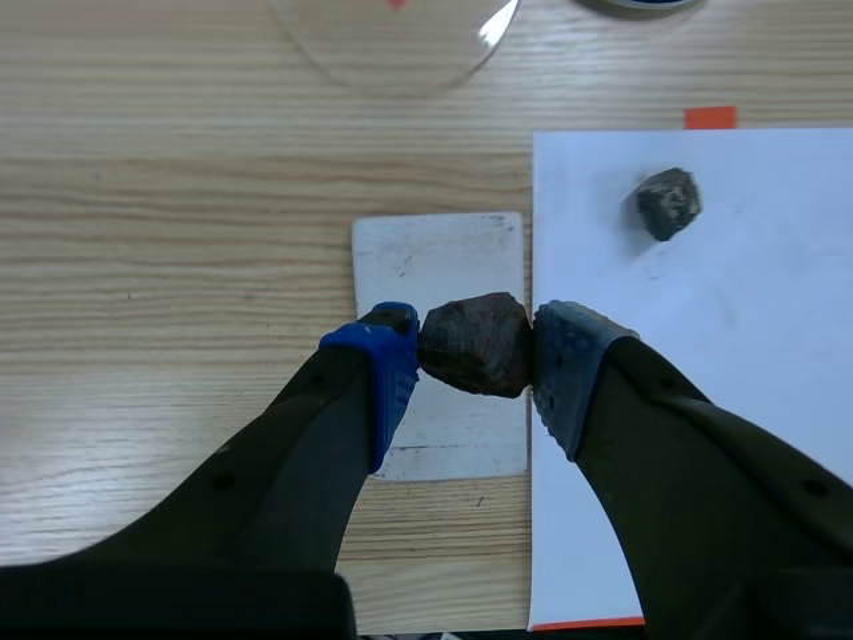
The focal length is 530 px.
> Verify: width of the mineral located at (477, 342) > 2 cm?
Yes
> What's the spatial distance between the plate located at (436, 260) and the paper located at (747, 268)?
About 12.4 cm
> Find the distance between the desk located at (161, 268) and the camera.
About 20.3 cm
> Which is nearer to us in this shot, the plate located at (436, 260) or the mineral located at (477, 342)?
The mineral
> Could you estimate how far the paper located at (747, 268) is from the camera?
About 20.7 cm
